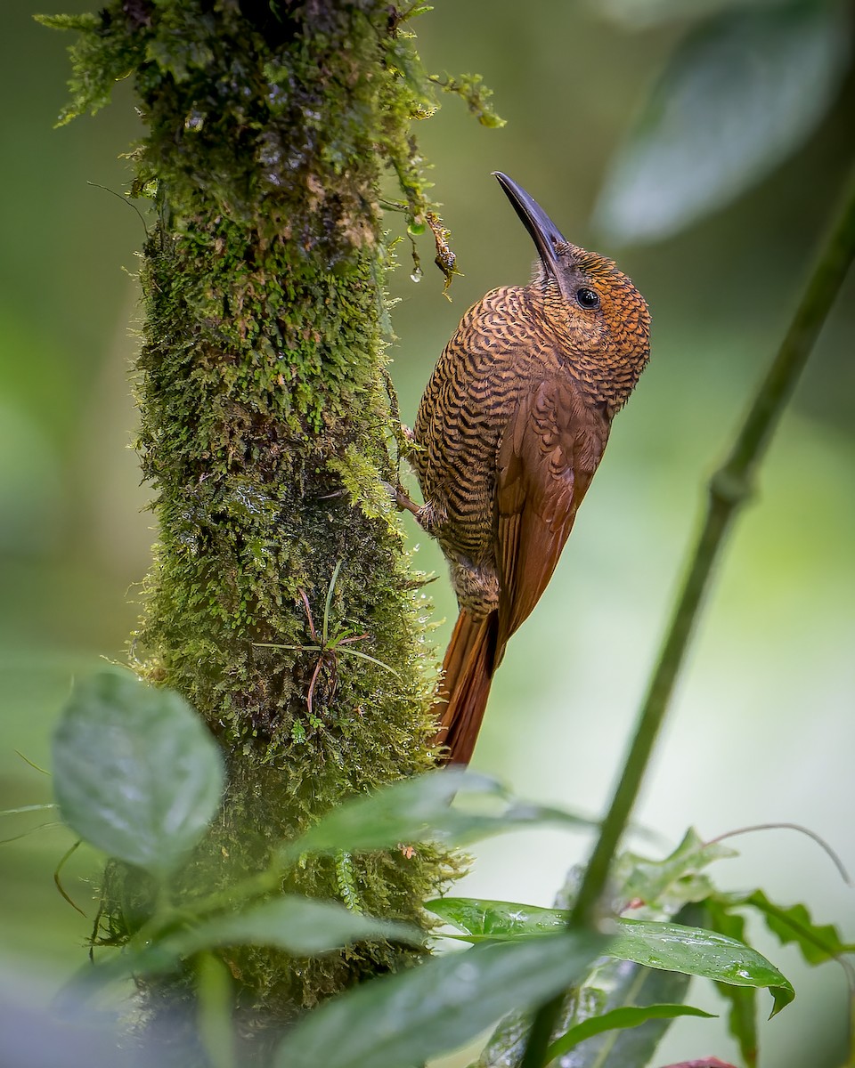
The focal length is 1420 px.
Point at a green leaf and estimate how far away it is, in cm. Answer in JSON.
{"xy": [627, 942], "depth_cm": 48.0}
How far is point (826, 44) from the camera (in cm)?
43.4
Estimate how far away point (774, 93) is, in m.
0.44
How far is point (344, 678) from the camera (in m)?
0.54
